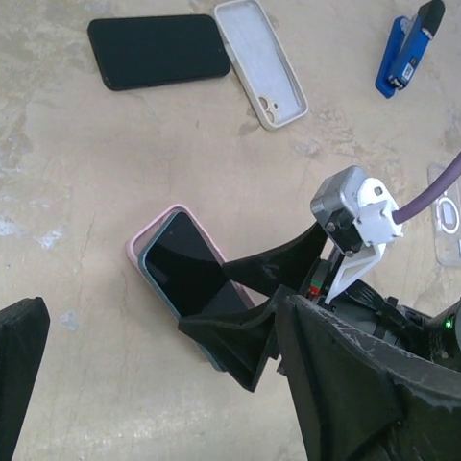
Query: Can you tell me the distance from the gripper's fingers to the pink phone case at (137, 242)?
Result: roughly 238 mm
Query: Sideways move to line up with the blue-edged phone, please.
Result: right 3 mm
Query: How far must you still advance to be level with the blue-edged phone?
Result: roughly 156 mm
